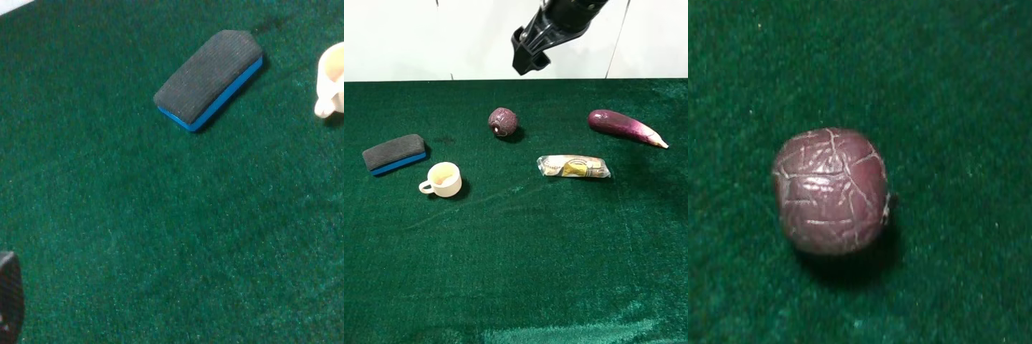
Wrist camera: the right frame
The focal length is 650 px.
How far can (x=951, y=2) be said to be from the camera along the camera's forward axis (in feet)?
1.244

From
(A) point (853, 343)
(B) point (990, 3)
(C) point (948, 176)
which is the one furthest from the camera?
(B) point (990, 3)

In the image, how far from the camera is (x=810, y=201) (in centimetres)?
28.3

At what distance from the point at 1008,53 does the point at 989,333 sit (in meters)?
0.159

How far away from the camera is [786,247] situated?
0.334 meters

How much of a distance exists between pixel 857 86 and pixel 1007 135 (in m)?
0.087

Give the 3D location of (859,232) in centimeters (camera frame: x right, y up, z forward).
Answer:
(-0.1, -2.7, 29.1)

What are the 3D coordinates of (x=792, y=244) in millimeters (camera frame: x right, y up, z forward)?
(-34, -37, 334)

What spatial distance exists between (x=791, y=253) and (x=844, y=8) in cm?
13.9

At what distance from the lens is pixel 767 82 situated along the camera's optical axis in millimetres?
355

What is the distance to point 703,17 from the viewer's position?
360mm

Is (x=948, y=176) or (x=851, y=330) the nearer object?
(x=851, y=330)

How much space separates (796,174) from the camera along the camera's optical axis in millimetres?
286

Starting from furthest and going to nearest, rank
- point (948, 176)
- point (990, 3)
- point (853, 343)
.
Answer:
point (990, 3) → point (948, 176) → point (853, 343)

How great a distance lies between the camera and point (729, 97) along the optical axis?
350 millimetres

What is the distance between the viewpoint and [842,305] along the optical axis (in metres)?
0.329

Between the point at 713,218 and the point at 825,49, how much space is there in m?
0.108

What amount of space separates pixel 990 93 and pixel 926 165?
0.058 meters

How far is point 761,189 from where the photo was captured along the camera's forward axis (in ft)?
1.115

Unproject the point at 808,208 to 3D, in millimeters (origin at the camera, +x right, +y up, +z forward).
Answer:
(-22, -16, 284)

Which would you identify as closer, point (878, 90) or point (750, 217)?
point (750, 217)

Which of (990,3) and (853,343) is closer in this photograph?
(853,343)

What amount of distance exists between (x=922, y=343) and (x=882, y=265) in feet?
0.144
